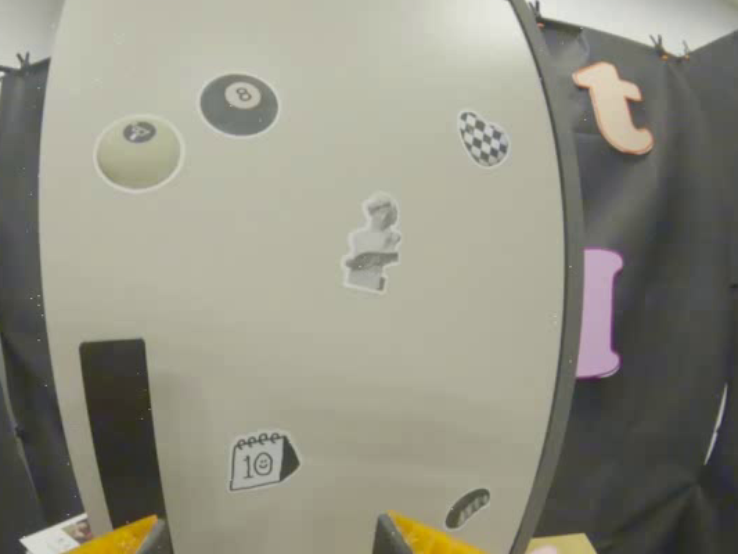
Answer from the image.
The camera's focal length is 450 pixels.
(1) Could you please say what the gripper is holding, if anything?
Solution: Nothing that can be seen.
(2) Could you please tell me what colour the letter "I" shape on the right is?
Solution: It is a light purple or pinkish-lilac colour.
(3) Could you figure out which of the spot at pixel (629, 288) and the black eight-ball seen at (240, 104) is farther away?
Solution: the spot at pixel (629, 288)
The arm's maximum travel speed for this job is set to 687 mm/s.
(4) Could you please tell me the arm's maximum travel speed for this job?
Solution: The arm's maximum travel speed is 687 mm/s.
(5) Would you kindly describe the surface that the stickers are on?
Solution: They are on a smooth, upright, pale grey or off-white panel with a dark edge on its right.
